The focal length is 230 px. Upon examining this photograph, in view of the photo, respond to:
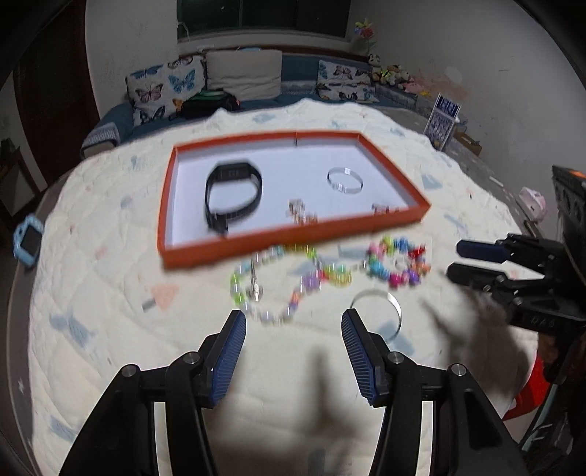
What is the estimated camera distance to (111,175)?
10.72 inches

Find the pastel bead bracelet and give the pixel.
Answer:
(271, 282)

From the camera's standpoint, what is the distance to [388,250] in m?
0.223

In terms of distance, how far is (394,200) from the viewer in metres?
0.278

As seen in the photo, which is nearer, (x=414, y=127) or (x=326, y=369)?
(x=326, y=369)

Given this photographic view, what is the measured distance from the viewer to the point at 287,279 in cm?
19.4

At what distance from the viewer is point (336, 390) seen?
14.3 cm

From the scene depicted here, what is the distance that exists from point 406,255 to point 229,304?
0.186 m

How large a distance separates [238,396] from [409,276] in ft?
0.603

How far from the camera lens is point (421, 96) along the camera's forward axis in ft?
4.400

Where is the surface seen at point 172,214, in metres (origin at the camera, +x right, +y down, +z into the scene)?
(-0.133, -0.044, 0.220)

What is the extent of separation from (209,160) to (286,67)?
187.7 cm

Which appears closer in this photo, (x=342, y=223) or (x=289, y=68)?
(x=342, y=223)

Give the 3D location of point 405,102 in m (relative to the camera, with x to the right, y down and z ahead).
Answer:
(1.036, -1.407, 1.532)

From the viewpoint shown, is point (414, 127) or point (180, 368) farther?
point (414, 127)

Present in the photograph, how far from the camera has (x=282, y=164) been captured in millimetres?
293

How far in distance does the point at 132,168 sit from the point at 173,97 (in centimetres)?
145.1

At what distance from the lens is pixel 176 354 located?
14.6 cm
